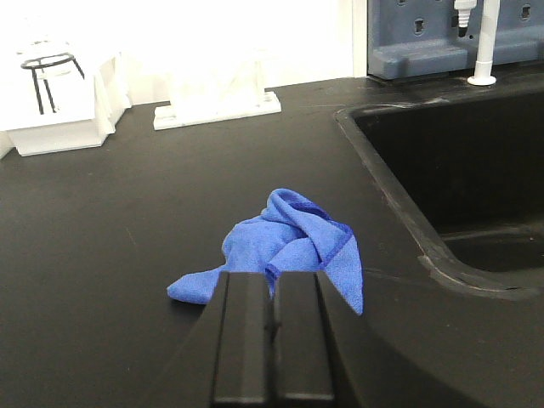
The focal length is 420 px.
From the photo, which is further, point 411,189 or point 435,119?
point 411,189

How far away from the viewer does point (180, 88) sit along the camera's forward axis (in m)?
0.709

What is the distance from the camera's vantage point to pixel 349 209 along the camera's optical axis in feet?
1.444

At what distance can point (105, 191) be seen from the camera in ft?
1.756

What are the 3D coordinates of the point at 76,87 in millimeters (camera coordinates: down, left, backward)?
(-172, 325, -700)

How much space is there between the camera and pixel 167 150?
0.632 m

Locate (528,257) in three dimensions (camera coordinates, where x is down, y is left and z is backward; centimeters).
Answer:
(11.7, -44.6, -75.3)

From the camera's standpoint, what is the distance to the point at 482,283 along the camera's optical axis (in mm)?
328

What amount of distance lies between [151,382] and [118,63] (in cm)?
64.6

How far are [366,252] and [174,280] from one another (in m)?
0.171

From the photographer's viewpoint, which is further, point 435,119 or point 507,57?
point 507,57

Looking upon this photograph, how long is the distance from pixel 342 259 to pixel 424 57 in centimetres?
54.8

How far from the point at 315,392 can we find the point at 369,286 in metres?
0.275

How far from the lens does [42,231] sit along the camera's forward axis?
1.533 feet

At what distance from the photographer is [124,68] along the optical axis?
0.804 m

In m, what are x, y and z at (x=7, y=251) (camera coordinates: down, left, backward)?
(0.062, 0.275, -0.441)

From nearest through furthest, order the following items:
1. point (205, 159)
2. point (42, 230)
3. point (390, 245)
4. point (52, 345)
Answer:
point (52, 345) < point (390, 245) < point (42, 230) < point (205, 159)

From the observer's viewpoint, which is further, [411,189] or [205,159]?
[411,189]

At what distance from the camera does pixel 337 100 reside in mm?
743

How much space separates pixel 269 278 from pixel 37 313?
20.1 centimetres

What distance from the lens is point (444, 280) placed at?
1.103 ft

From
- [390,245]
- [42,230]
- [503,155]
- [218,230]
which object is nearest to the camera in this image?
[390,245]

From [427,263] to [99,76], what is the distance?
556 millimetres
